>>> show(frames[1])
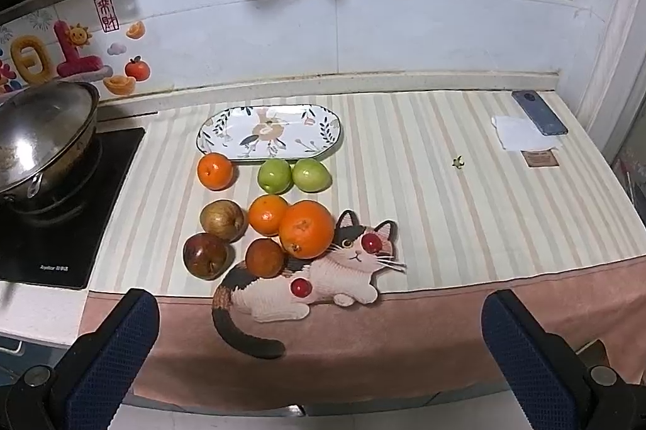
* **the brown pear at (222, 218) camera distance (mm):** 531
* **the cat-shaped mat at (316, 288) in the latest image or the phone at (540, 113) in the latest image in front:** cat-shaped mat
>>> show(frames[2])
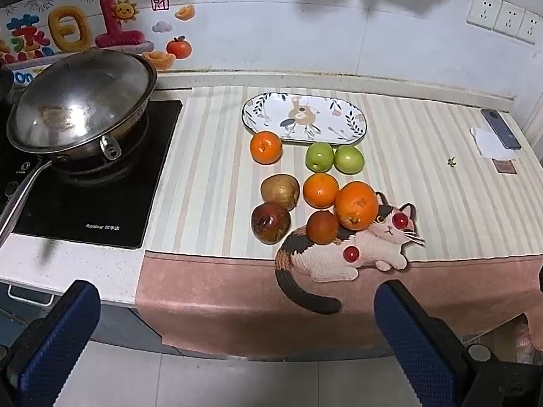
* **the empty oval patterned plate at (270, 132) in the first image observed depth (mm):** 720
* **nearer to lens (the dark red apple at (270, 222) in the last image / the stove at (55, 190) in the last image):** dark red apple
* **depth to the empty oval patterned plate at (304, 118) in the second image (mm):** 699
